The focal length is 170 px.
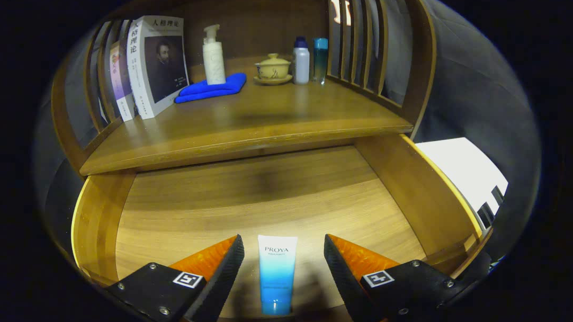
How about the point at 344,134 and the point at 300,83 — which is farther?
the point at 300,83

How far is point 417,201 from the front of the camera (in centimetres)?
19.0

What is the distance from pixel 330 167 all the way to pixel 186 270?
0.282m

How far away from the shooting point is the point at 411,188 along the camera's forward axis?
20.3cm

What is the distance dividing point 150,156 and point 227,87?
21.9 centimetres

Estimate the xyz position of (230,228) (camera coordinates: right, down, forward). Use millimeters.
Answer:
(-78, 108, 216)

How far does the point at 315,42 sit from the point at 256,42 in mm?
167

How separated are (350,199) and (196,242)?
242 millimetres

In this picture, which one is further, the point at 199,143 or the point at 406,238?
the point at 406,238

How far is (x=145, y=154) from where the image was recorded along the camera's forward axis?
0.149 meters

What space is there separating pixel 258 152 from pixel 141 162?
0.213 m

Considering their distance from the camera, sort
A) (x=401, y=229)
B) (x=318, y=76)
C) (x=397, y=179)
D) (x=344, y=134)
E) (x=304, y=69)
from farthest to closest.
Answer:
(x=318, y=76) → (x=304, y=69) → (x=397, y=179) → (x=401, y=229) → (x=344, y=134)

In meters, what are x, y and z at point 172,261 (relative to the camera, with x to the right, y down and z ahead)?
(-0.160, 0.161, 0.161)

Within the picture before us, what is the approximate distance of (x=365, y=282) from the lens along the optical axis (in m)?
0.060

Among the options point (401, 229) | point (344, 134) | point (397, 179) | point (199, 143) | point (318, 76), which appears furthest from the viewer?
point (318, 76)

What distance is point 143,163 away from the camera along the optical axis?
0.480 feet

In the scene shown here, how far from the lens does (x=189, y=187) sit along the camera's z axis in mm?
270

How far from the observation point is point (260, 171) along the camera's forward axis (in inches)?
11.92

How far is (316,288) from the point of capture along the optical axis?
0.150 metres

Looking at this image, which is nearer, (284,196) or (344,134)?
(344,134)

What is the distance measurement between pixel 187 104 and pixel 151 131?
0.107m

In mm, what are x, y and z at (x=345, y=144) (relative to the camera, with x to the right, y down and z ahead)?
(127, -40, 357)

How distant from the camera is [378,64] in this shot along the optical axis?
0.762 feet
